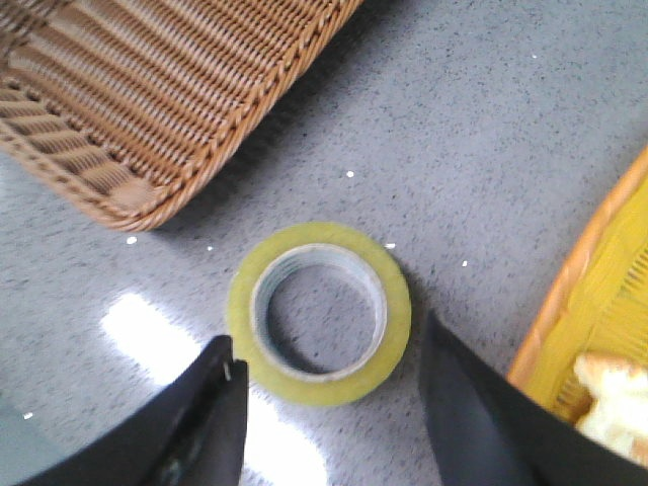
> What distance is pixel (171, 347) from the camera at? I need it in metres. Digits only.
0.339
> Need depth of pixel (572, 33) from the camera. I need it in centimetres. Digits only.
39.6
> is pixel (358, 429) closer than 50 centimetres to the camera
Yes
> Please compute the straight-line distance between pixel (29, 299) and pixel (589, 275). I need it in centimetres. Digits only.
36.4
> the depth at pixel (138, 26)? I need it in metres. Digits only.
0.391
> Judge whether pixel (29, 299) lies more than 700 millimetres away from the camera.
No
